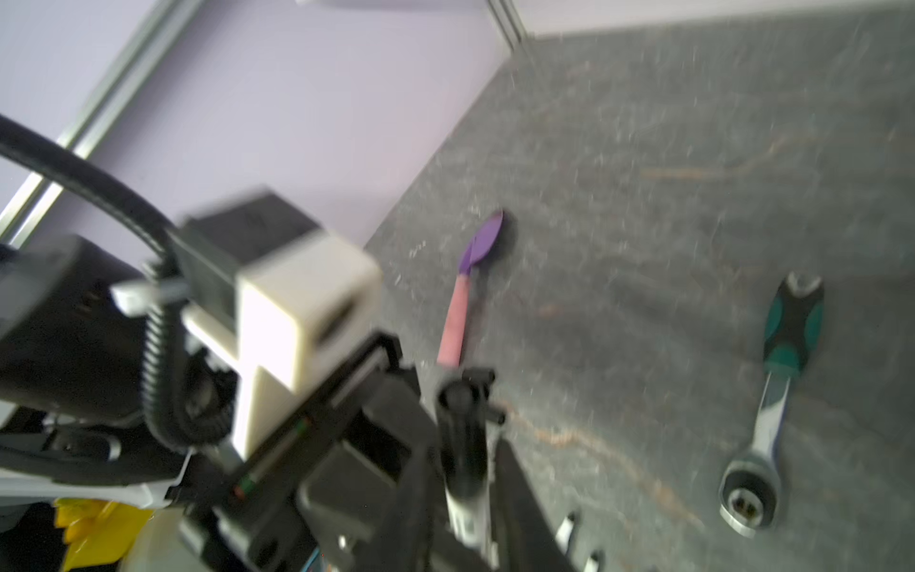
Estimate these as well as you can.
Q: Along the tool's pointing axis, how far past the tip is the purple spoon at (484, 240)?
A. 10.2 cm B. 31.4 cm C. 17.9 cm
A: B
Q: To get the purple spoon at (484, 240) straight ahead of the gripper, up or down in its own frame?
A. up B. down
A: B
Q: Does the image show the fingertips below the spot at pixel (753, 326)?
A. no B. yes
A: B
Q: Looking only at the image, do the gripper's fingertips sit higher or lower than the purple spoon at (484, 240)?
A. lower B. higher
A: A
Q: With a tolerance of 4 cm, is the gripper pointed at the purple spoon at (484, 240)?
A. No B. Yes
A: A
